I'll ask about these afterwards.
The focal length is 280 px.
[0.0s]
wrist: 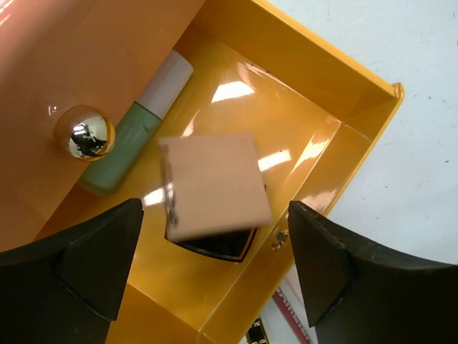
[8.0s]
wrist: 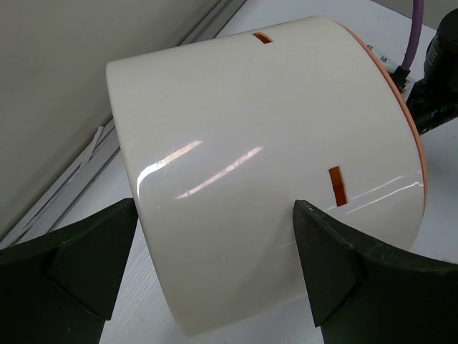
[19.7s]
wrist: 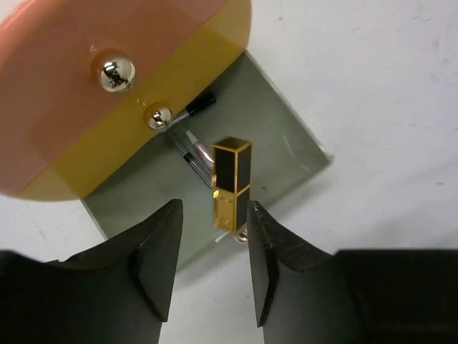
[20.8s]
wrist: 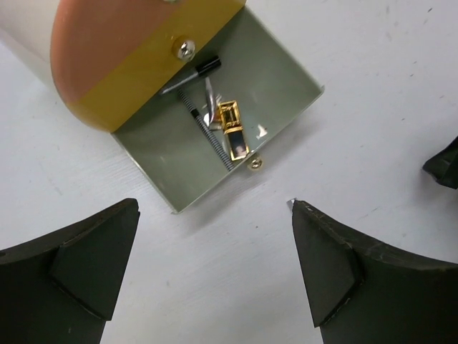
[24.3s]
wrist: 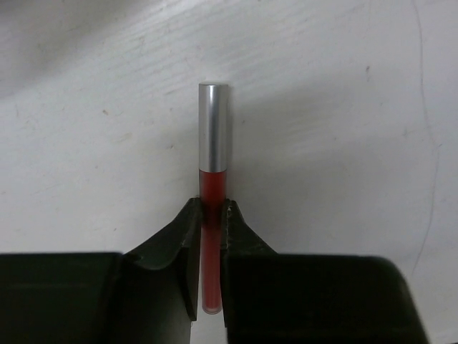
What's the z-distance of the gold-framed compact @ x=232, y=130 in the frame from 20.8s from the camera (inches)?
14.0
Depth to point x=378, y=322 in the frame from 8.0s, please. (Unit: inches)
2.7
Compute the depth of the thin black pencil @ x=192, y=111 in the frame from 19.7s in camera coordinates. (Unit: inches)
12.9
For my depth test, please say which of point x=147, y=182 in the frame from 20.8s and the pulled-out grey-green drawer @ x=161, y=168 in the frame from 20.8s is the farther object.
point x=147, y=182 in the frame from 20.8s
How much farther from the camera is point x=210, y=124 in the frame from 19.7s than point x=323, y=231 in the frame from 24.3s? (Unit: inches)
6.9
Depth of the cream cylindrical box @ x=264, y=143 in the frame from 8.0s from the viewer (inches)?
5.5
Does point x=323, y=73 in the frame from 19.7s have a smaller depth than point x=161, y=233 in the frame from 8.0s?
No
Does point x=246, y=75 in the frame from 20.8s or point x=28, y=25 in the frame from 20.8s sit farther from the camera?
point x=246, y=75 in the frame from 20.8s
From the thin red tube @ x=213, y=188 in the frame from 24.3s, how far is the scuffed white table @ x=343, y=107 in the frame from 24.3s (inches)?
2.9
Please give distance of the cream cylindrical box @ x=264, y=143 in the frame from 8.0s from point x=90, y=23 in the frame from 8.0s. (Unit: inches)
11.7
